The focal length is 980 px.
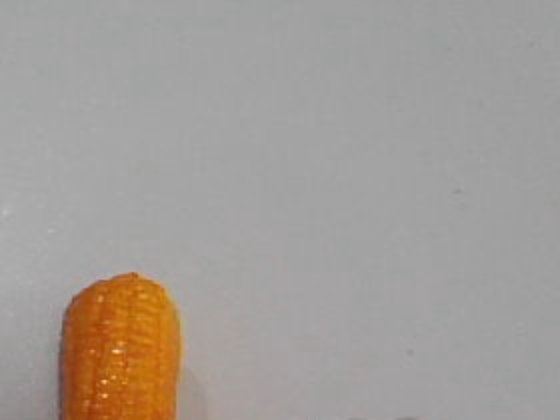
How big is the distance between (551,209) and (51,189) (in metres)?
0.217

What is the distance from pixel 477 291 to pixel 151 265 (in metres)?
0.134

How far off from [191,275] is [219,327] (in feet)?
0.089

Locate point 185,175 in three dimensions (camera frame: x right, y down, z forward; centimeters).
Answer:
(-4.2, -1.6, 43.9)

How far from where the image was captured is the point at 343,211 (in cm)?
43.5

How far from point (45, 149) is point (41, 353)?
104mm

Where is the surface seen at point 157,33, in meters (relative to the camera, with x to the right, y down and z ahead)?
(-0.061, -0.088, 0.490)

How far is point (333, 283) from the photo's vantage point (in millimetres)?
413

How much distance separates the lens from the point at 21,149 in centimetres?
44.0

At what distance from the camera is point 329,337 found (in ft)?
1.305

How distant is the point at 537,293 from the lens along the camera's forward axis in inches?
16.48

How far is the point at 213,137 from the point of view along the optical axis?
45.4 centimetres

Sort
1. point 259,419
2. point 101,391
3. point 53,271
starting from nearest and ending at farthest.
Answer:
point 101,391, point 259,419, point 53,271

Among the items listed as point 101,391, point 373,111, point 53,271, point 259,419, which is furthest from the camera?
point 373,111

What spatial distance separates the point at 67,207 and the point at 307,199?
0.105 meters

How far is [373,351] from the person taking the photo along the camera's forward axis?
396 mm

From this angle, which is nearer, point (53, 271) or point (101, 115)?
point (53, 271)

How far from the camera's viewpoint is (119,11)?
0.498 m

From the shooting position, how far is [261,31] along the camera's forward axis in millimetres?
497

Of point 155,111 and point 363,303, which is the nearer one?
point 363,303

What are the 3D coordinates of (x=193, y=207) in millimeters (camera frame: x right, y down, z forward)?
(-38, -1, 429)

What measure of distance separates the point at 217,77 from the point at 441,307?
0.155 metres

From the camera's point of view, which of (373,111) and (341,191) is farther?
(373,111)
